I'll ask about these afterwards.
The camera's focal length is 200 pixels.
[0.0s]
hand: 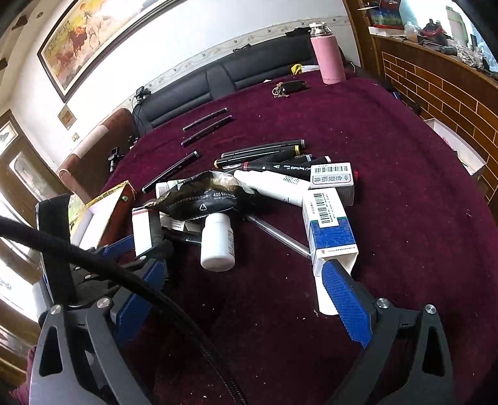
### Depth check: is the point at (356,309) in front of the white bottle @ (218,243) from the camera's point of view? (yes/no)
yes

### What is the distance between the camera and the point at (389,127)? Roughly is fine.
roughly 25 cm

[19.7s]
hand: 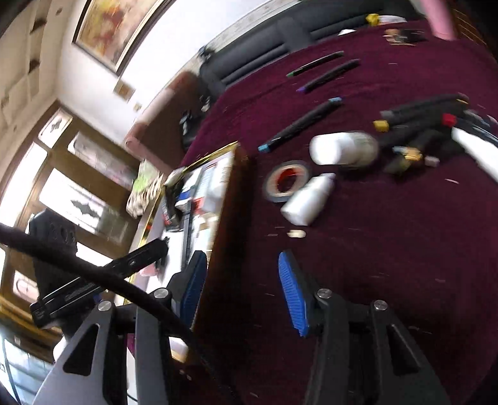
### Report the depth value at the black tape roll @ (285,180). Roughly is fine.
roughly 25 cm

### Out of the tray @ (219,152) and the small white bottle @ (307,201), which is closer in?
the small white bottle

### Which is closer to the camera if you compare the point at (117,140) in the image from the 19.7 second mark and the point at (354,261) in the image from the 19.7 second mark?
the point at (354,261) in the image from the 19.7 second mark

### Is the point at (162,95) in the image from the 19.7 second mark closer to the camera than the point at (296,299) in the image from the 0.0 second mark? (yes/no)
no

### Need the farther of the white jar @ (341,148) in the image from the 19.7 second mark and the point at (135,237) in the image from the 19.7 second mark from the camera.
the point at (135,237) in the image from the 19.7 second mark

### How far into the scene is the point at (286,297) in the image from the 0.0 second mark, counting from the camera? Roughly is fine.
roughly 16 cm

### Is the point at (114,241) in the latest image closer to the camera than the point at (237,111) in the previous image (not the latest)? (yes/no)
no

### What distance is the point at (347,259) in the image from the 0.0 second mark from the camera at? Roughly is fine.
roughly 13 cm

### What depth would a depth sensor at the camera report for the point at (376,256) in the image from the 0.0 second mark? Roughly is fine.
roughly 15 cm

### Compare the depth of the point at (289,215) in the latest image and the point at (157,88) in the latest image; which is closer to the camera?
the point at (289,215) in the latest image

